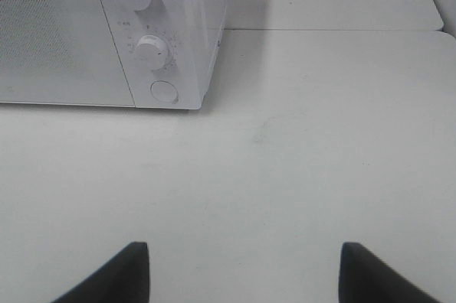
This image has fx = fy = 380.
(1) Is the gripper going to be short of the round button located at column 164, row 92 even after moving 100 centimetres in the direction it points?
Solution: No
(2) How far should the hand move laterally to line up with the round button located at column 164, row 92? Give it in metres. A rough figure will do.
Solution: Left 0.10 metres
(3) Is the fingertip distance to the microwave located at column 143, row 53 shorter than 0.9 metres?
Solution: Yes
